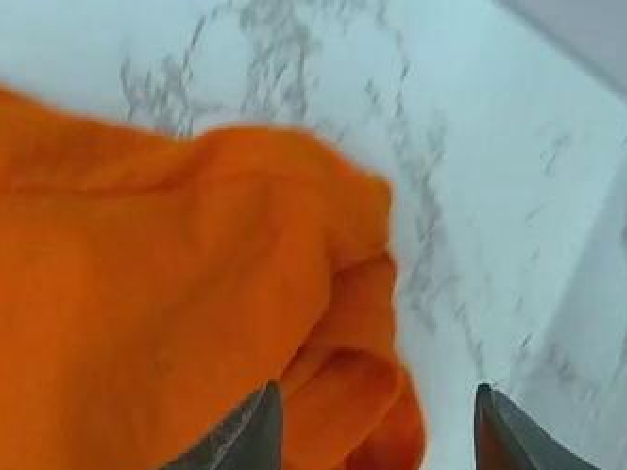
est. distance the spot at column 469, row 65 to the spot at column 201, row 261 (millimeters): 136
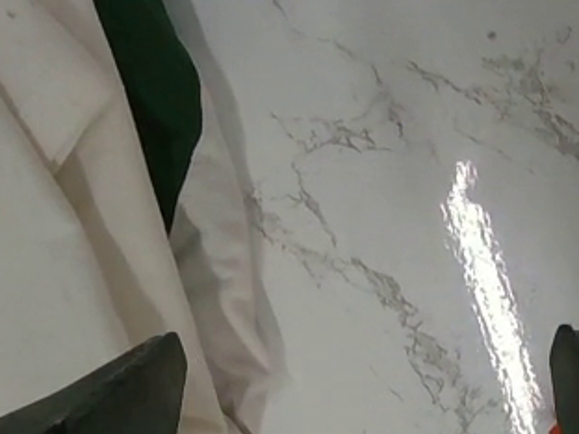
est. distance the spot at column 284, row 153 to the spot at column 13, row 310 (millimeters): 118
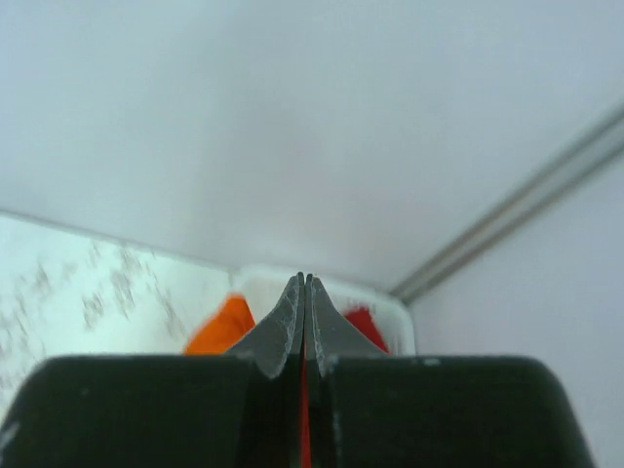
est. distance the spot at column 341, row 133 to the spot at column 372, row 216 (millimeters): 133
